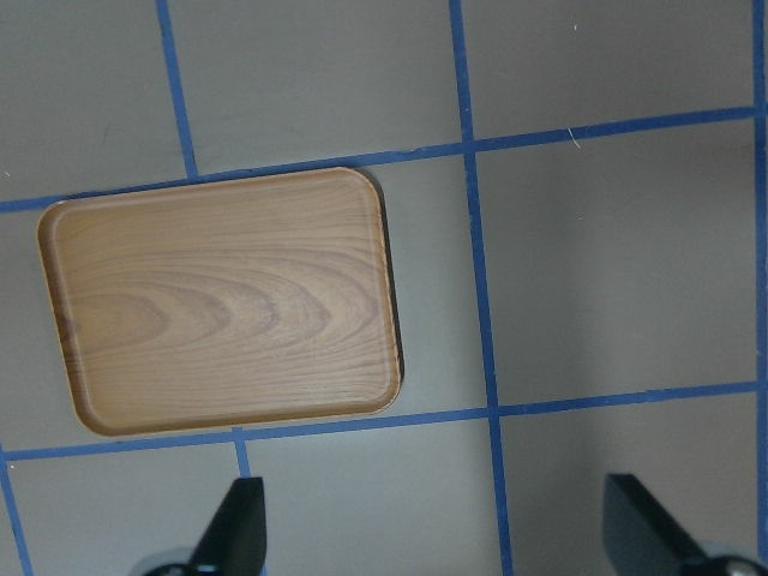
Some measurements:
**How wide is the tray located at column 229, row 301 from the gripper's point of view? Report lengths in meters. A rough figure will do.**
0.31

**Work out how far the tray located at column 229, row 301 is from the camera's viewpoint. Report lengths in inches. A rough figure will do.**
20

